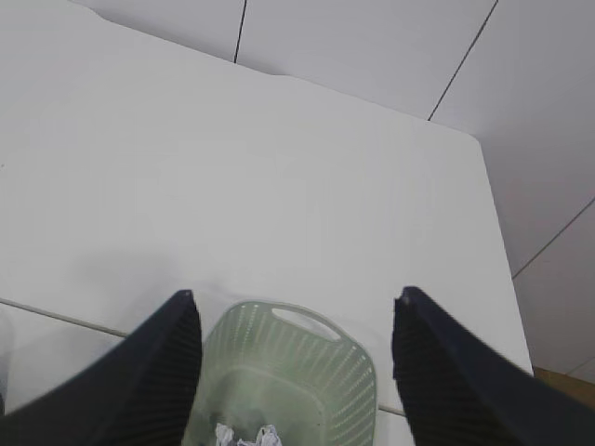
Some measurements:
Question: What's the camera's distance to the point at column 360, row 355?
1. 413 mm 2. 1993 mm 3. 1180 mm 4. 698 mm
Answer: 1. 413 mm

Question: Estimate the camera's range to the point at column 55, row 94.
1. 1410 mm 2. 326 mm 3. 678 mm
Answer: 3. 678 mm

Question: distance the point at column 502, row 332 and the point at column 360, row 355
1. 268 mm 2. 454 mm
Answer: 1. 268 mm

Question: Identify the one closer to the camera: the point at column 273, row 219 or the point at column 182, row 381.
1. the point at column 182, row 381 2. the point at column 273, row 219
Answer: 1. the point at column 182, row 381

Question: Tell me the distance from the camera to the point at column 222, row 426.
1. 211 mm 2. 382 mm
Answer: 2. 382 mm

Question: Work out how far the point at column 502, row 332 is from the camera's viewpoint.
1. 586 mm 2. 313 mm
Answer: 1. 586 mm

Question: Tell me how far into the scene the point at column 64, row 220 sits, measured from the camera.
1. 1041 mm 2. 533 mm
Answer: 2. 533 mm

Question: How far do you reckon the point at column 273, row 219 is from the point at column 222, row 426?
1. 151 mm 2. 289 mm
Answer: 2. 289 mm

